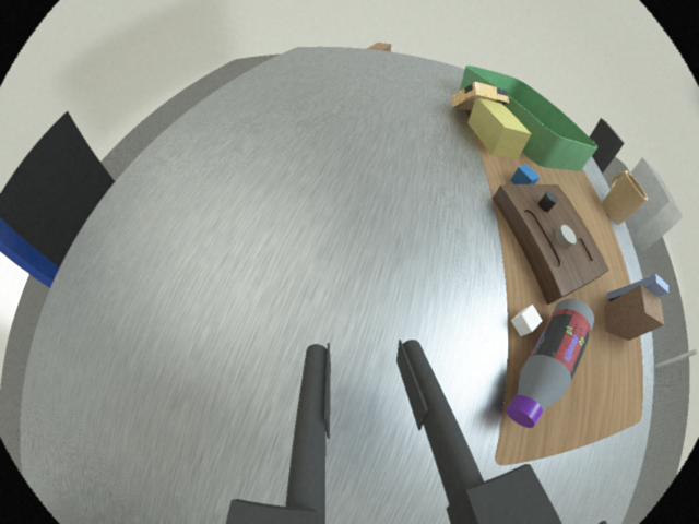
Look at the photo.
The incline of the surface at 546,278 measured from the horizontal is 89 degrees.
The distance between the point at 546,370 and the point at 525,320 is 0.054 m.
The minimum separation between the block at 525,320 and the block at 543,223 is 0.038 m.
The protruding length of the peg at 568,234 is 0.013 m.
